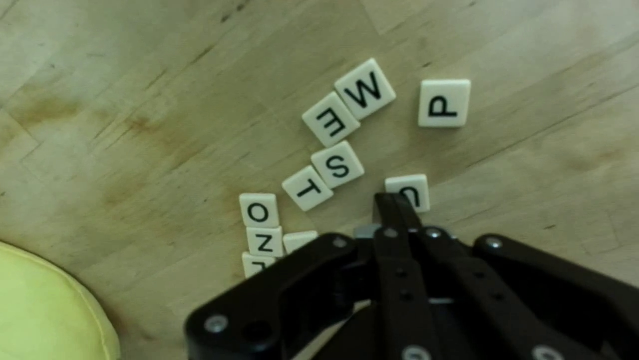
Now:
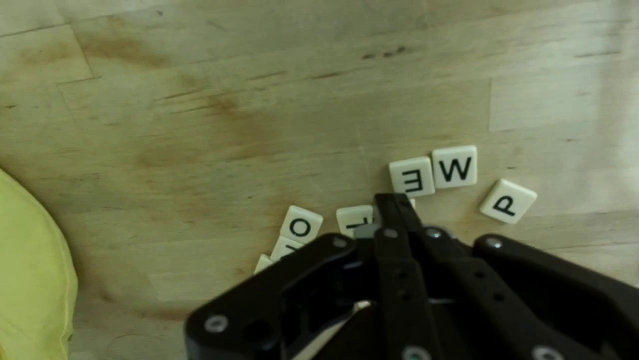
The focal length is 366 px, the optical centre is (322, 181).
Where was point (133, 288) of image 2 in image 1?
[162, 322]
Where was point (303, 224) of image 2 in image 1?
[259, 208]
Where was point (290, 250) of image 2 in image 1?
[261, 238]
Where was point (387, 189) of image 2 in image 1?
[316, 142]
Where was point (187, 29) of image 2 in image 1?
[77, 68]
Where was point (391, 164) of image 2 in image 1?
[304, 114]
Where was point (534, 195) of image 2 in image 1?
[466, 82]
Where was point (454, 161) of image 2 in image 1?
[358, 83]
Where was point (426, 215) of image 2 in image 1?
[366, 155]
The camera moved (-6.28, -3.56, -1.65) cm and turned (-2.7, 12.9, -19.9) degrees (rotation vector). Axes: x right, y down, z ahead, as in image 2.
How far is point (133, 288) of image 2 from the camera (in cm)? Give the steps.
Match in image 1: (162, 322)
Lens distortion: small
Corrected for the turn = (162, 322) rotated by (2.7, -12.9, 19.9) degrees = (12, 236)
Parallax in x = 12 − 133 = -121 px
Pixels from centre = 12 − 322 = -310 px
Depth = (focal length × move right − pixels from centre × move ahead) / parallax = (366 × (-6.28) − (-310) × (-1.65)) / (-121) = (-2298.48 − 511.5) / (-121) = -2809.98 / (-121) = 23.2 cm
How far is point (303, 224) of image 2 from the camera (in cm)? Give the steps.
Match in image 1: (259, 208)
Lens distortion: small
Corrected for the turn = (259, 208) rotated by (2.7, -12.9, 19.9) degrees = (168, 153)
Parallax in x = 168 − 303 = -135 px
Pixels from centre = 168 − 322 = -154 px
Depth = (focal length × move right − pixels from centre × move ahead) / parallax = (366 × (-6.28) − (-154) × (-1.65)) / (-135) = (-2298.48 − 254.1) / (-135) = -2552.58 / (-135) = 18.9 cm
